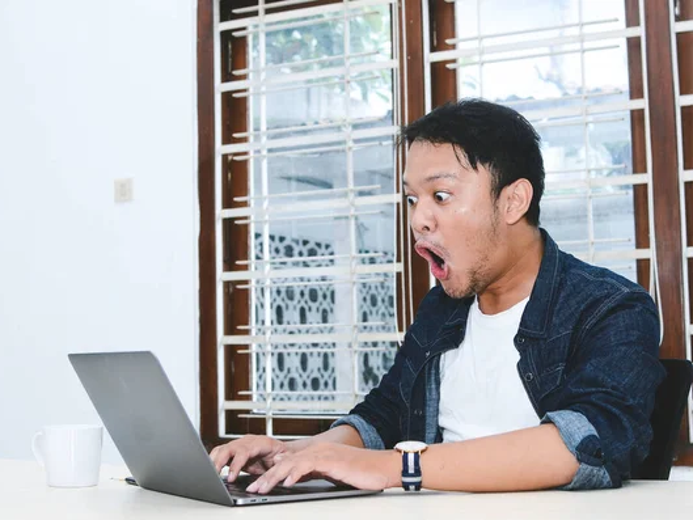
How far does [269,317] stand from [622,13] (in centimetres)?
140

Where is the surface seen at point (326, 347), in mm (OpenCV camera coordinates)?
(-61, 273, 2872)

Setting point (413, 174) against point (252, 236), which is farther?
point (252, 236)

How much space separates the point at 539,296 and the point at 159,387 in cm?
76

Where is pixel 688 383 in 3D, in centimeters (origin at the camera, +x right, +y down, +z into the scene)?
(53, 19, 142)

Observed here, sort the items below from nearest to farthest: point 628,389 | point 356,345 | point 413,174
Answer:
point 628,389
point 413,174
point 356,345

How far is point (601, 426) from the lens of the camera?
128 centimetres

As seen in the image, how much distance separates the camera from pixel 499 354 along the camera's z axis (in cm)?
169

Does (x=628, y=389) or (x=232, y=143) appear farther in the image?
(x=232, y=143)

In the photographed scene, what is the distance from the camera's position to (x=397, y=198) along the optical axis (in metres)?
2.72

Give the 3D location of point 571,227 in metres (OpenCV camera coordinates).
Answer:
(0.63, -0.09, 2.59)

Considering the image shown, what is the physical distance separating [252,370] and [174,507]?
6.23 ft

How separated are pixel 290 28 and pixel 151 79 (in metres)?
0.50

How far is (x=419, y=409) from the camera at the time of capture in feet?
5.79

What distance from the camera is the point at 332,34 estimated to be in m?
2.94

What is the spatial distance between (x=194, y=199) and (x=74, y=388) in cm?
78

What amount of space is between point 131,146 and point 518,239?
69.3 inches

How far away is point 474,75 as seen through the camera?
2.75 metres

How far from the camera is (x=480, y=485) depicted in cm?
119

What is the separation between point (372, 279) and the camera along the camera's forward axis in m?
2.75

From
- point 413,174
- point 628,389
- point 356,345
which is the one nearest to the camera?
point 628,389

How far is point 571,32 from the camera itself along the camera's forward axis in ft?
8.84
